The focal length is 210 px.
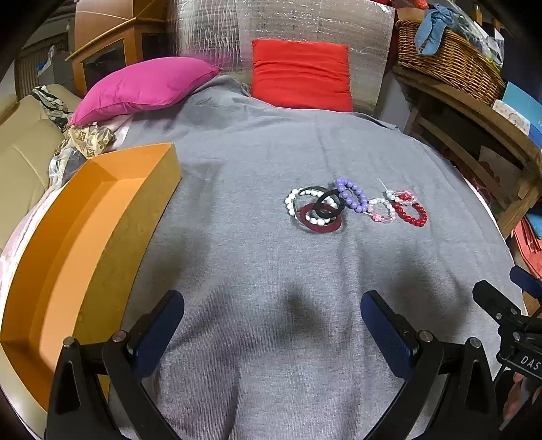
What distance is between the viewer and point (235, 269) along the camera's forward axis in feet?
0.672

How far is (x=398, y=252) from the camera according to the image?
219mm

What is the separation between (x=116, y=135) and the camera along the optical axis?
0.441m

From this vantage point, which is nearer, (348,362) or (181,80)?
(348,362)

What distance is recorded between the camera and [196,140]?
1.319ft

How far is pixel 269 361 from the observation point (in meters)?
0.149

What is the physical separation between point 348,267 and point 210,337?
0.496 feet

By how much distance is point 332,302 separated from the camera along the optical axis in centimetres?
18.2

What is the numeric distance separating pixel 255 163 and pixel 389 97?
3.199ft

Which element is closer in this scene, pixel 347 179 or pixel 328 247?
pixel 328 247

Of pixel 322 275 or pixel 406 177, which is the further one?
pixel 406 177

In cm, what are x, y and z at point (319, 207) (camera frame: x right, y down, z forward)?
(6.0, -3.1, 24.6)

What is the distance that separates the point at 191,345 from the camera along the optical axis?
0.153 meters

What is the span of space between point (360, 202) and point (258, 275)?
0.573 ft

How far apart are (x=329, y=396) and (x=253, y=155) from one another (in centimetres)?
35.6

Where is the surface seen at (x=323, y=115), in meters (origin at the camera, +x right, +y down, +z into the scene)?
(0.158, -0.348, 0.533)

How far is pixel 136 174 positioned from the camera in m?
0.294

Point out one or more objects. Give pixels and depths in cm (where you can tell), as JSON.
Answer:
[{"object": "purple bracelet", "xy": [352, 195]}, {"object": "grey cloth", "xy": [271, 288], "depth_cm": 19.2}, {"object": "orange box", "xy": [85, 237]}, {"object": "magenta cushion", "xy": [142, 86], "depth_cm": 32.0}, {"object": "red cushion", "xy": [301, 80], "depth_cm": 62.3}, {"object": "white bead bracelet", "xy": [313, 220]}]
